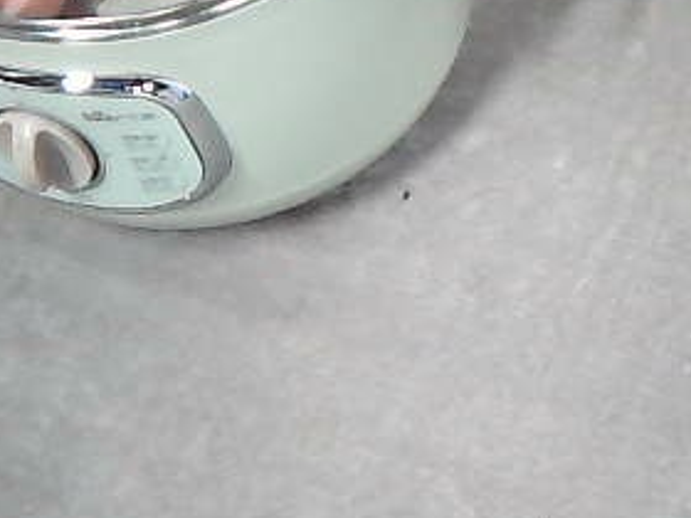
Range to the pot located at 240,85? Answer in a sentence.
Its depth is about 0.407 metres.
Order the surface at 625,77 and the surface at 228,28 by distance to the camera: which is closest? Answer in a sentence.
The surface at 228,28 is nearer.
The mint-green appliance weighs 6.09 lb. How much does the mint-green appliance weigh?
The mint-green appliance weighs 6.09 lb.
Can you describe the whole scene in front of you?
A pale mint-green appliance with a rounded body and shiny silver trim fills the upper left, cut off by the edges of the view. Its front panel has a light-coloured knob and some small, blurry markings. The rest is mostly bare grey surface, with a tiny dark speck near the appliance.
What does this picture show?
It shows part of a pale green, rounded kitchen appliance with a control knob, sitting on a mottled grey surface.
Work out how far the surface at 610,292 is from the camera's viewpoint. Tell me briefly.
Looks like 0.455 metres.
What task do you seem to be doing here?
Possibly something with a cooking appliance; it's unclear.
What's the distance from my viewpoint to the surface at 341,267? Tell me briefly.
Close to 0.482 metres.
